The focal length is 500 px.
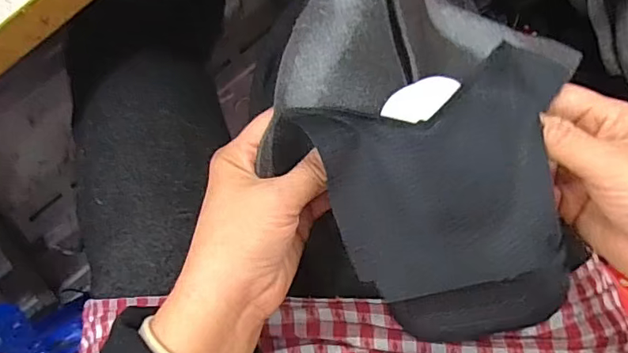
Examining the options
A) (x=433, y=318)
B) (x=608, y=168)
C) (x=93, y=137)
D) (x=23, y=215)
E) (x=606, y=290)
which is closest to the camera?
(x=608, y=168)

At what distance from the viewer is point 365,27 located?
281mm

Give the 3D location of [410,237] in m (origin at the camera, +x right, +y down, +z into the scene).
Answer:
(0.052, 0.033, 0.275)

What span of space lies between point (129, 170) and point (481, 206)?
0.265 m

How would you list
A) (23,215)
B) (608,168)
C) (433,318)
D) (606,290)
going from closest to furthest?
(608,168) < (433,318) < (606,290) < (23,215)

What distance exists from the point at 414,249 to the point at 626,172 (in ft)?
0.362

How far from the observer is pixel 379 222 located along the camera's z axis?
275mm

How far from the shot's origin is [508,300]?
0.935ft

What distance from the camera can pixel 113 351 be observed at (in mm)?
256

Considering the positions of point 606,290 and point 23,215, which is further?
point 23,215

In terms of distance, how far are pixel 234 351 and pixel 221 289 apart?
1.62 inches

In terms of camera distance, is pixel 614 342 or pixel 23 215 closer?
pixel 614 342

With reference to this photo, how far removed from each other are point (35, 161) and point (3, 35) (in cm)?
88.9

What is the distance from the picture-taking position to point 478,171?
0.896 feet

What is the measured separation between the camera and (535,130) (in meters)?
0.274

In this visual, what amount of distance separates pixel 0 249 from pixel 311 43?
0.937m

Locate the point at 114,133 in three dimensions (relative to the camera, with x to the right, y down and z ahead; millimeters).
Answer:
(-160, -35, 396)

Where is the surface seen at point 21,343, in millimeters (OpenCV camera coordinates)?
(-429, 244, 732)

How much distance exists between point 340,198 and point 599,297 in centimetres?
19.4

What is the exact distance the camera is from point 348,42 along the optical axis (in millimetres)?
282

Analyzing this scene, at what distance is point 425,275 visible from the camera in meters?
0.274

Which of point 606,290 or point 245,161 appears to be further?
point 606,290

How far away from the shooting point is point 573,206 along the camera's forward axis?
0.312 m
